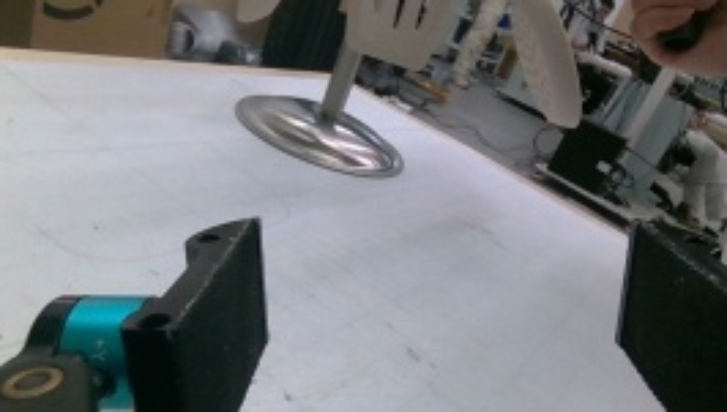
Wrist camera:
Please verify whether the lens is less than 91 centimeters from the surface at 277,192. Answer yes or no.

Yes.

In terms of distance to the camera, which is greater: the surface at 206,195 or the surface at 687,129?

The surface at 687,129.

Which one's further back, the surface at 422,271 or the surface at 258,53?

The surface at 258,53.

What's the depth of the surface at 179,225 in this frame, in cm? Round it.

Approx. 30 centimeters.

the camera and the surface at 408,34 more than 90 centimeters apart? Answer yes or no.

No.

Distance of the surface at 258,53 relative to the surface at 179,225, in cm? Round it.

Approx. 269 centimeters.

